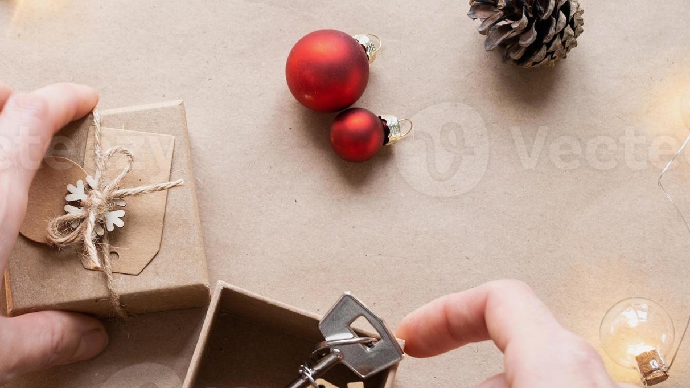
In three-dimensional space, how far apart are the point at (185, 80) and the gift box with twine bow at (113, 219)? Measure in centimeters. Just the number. 7.7
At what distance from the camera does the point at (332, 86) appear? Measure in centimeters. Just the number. 46.6
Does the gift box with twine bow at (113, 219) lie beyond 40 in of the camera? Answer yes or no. no
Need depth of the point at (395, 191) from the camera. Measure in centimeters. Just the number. 48.5
